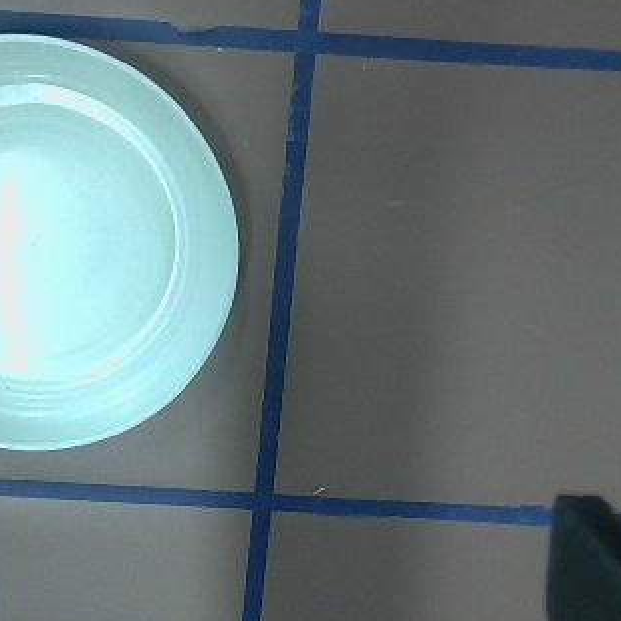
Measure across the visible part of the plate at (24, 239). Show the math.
Physical size ≈ 19.6 cm
Opposite edges: (25, 36), (25, 449)
Size in pixels = 449 − 36 = 413 px
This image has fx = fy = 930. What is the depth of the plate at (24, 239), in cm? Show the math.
Distance = focal length × physical size / size in pixels = 930 × 19.6 / 413 = 44.1 cm
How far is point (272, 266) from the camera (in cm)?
46.0
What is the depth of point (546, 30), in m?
0.43
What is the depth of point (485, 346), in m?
0.47
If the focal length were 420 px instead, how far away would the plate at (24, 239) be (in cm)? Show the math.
Distance = focal length × physical size / size in pixels = 420 × 19.6 / 413 = 19.9 cm
